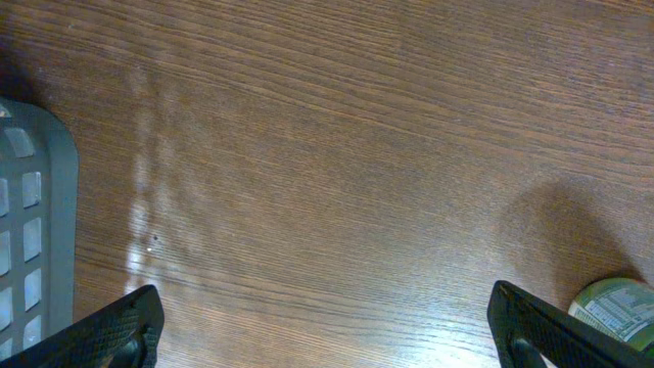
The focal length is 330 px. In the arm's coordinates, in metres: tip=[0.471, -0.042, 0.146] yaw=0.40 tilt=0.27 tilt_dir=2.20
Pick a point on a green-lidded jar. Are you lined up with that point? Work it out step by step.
Green-lidded jar: pixel (611, 306)
Spot straight below the gripper: (339, 191)
Gap right in the picture ≈ 0.189 m
Gap up in the picture ≈ -0.071 m
Picture right, in the arm's axes = (cos(yaw), sin(yaw)) = (cos(0.40), sin(0.40)) = (0.921, 0.389)
Picture up, in the arm's axes = (-sin(yaw), cos(yaw)) = (-0.389, 0.921)
Move = gap right · picture right + gap up · picture up = 0.189 · (0.921, 0.389) + (-0.071) · (-0.389, 0.921) = (0.202, 0.008) m
Goal = tip + move = (0.471, -0.042) + (0.202, 0.008) = (0.673, -0.034) m
Length of the move = √(0.202² + 0.008²) = 0.202 m
Lined up (within 0.02 m)? 0.202 ≥ 0.02, so no
